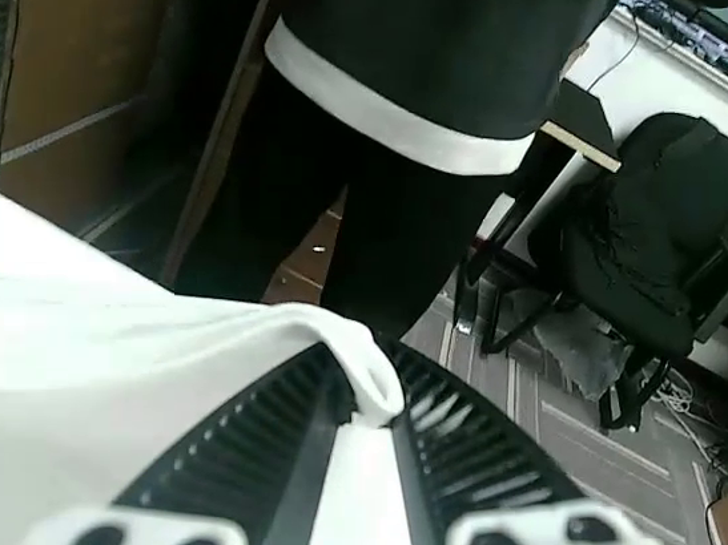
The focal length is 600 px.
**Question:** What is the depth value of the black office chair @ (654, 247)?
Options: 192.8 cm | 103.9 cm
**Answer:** 192.8 cm

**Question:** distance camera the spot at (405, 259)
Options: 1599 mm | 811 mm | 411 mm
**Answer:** 811 mm

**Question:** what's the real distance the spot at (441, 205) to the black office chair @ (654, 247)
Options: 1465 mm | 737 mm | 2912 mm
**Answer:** 1465 mm

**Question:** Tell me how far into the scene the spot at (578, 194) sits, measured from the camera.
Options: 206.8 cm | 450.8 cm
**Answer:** 206.8 cm

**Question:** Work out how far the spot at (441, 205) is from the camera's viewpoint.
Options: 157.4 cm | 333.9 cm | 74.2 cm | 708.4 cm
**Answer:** 74.2 cm

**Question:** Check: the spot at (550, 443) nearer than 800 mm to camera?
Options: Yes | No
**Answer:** No

